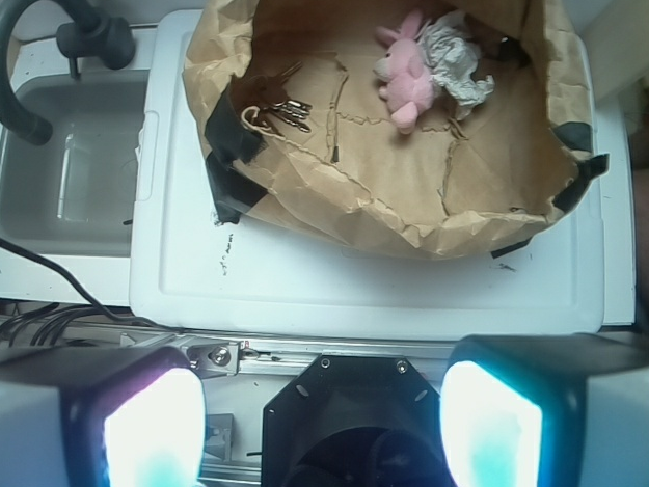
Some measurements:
grey tub (x, y)	<66, 158>
the point at <144, 69> to the point at <284, 220> straight line	22.1 centimetres
the point at <269, 65> depth (from camera)	30.0 centimetres
can see the black hose	yes
white board in view	yes
